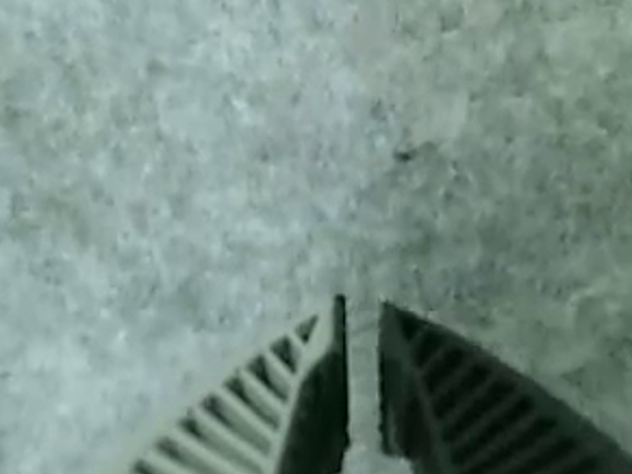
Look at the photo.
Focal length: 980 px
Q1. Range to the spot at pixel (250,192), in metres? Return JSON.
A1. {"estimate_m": 0.16}

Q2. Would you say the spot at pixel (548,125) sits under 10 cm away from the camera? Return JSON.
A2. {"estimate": false}

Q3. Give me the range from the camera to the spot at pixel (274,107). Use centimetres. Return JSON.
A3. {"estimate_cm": 16}

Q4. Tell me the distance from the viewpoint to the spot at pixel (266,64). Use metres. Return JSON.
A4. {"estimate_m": 0.16}

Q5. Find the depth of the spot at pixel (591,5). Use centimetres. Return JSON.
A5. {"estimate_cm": 16}

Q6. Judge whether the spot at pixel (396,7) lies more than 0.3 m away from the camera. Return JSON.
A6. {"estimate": false}

